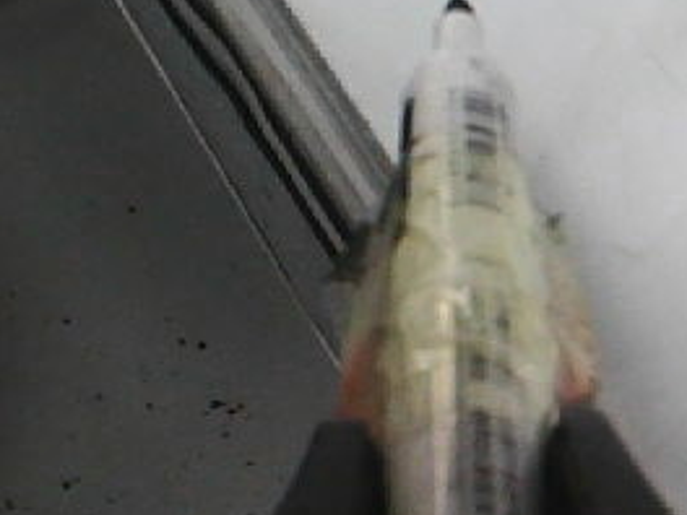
Say which is more distant from the camera: pixel (365, 66) or pixel (102, 42).
=> pixel (102, 42)
distance from camera to pixel (3, 154)? (in m) Round it. Number only.
=> 1.2
Depth of pixel (144, 149) from the viewer? (in m) Round it. Number only.
=> 1.2
which of pixel (529, 459) and pixel (620, 188) does the camera see from farther away
=> pixel (620, 188)
